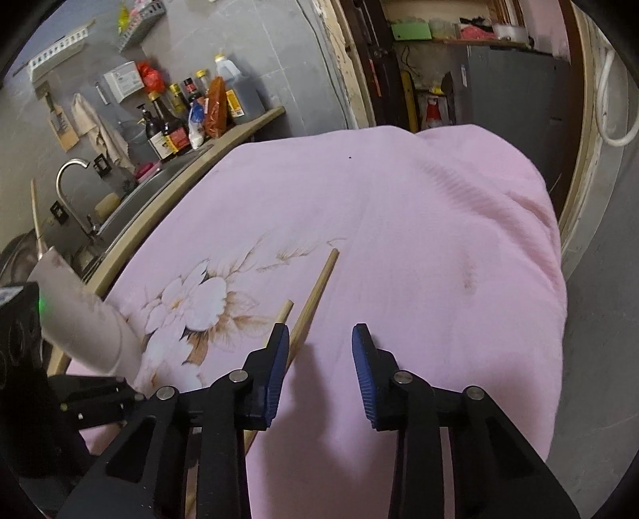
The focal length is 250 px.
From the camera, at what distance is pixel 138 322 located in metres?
0.205

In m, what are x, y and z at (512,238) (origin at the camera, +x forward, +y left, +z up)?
(0.128, -0.133, 0.019)

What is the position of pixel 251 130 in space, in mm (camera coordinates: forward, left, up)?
(564, 174, 360)

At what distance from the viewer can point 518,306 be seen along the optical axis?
0.103 meters

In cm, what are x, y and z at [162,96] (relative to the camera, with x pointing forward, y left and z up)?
(54.9, 51.7, 56.9)

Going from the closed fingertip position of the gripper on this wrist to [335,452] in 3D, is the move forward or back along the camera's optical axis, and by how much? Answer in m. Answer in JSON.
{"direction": "back", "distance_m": 0.036}

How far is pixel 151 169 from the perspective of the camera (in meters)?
0.716

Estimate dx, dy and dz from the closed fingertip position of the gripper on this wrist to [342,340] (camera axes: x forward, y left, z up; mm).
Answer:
(5, -13, -5)

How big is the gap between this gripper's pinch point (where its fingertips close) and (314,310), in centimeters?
2.6

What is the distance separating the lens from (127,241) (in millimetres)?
362

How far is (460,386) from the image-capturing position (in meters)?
0.094

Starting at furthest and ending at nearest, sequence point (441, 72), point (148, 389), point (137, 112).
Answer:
point (441, 72) > point (137, 112) > point (148, 389)

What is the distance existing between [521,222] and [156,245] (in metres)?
0.410

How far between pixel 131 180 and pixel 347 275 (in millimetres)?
941

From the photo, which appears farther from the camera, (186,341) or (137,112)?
(137,112)

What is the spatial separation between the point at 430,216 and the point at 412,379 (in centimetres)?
13.0

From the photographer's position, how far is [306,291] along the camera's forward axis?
16.6 cm

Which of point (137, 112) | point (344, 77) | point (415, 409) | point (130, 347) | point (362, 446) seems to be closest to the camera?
point (415, 409)

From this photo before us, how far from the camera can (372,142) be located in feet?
0.848

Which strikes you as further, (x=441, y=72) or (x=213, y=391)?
(x=441, y=72)

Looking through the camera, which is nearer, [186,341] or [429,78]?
[186,341]

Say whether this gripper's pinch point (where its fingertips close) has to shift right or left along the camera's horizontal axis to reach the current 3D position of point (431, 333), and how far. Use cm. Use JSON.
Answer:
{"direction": "right", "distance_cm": 6.0}

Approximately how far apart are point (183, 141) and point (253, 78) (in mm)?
308

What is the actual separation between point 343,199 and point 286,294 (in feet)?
0.330

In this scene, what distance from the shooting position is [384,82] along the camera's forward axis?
3.143ft

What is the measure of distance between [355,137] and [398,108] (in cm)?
116.9

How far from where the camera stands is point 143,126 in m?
0.674
